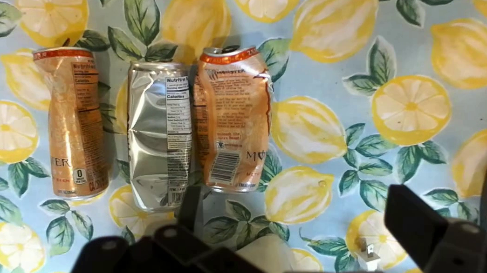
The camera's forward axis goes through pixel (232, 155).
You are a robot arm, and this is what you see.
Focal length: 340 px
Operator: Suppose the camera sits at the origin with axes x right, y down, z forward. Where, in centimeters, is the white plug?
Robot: (15.5, 11.8, 39.1)
